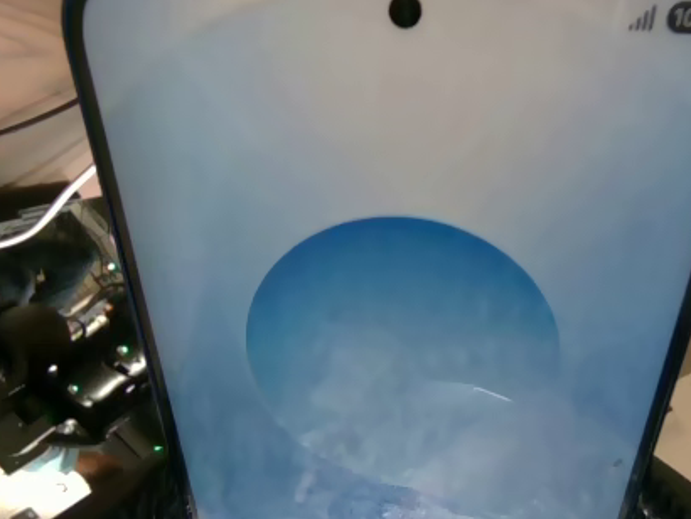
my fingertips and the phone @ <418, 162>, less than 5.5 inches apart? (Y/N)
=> Y
